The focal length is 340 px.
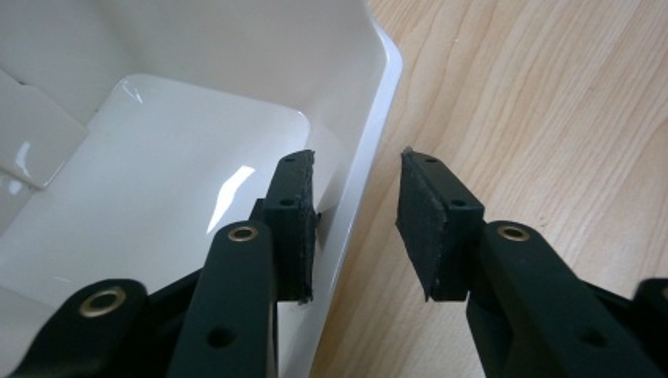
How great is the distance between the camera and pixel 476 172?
16.0 cm

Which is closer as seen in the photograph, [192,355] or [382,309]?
[192,355]

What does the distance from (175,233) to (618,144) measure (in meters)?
0.22

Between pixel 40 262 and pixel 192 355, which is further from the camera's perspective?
pixel 40 262

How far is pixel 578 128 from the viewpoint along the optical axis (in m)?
0.17

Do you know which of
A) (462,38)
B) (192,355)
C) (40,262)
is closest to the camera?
(192,355)

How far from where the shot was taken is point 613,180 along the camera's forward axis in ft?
0.51

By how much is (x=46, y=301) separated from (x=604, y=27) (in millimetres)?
325

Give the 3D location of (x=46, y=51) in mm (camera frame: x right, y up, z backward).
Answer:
(-142, 68, -168)

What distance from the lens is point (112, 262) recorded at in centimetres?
16.3

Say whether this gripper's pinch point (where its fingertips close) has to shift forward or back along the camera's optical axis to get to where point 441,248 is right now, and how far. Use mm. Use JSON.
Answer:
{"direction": "back", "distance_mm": 32}

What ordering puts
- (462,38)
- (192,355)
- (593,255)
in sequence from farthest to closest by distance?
(462,38) → (593,255) → (192,355)

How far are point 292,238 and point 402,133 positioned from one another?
0.363 feet

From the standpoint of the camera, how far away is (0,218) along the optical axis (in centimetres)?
16.7

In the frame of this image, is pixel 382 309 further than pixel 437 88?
No

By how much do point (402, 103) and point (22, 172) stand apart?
7.67 inches

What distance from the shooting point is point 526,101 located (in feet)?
0.58

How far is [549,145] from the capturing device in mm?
164

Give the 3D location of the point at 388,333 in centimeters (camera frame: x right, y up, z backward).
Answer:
(2.2, -5.8, -13.7)

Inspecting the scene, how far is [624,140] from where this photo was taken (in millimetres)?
163

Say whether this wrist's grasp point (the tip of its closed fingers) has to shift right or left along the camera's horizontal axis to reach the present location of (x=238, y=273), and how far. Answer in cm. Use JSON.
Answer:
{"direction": "left", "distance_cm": 2.7}

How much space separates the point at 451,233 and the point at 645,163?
0.14 meters

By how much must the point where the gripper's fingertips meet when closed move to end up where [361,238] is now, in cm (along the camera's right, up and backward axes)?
(0.3, -2.0, -4.4)

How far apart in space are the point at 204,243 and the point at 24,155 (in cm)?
10.0

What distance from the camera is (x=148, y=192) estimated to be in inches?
6.90

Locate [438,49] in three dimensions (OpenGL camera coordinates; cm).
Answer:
(6.0, 8.0, -19.5)

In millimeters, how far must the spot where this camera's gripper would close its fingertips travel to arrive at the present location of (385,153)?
61
